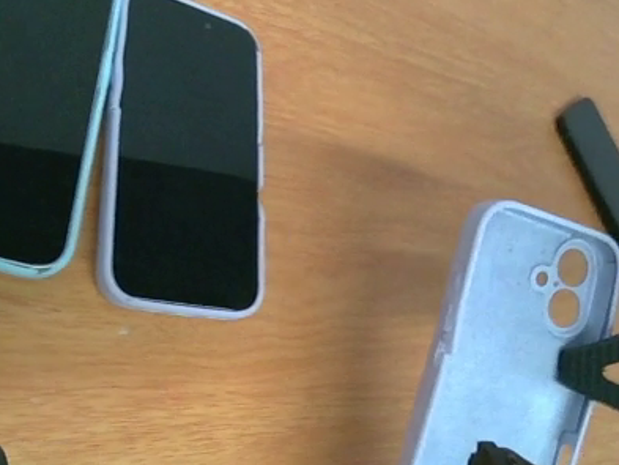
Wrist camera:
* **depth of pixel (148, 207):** 25 cm.
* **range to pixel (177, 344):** 25 cm.
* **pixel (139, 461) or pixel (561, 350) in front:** Pixel (139, 461).
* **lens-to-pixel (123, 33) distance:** 27 cm.
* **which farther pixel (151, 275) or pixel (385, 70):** Pixel (385, 70).
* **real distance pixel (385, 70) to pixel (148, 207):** 21 cm.
